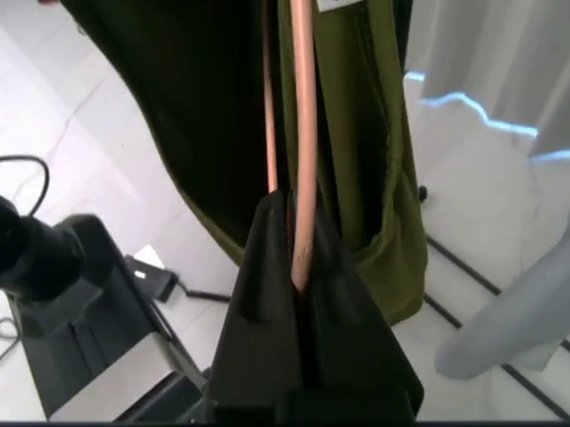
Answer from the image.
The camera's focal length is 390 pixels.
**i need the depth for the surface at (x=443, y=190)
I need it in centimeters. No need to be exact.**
The surface at (x=443, y=190) sits about 127 cm away.

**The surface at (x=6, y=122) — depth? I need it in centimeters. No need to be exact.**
The surface at (x=6, y=122) sits about 191 cm away.

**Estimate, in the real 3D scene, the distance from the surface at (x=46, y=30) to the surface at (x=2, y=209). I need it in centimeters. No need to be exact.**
Straight line: 260 cm.

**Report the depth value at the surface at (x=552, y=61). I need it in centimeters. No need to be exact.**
112 cm, roughly.

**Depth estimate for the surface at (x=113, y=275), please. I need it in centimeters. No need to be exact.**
It's roughly 45 cm from the lens.

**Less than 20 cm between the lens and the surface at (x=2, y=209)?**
No

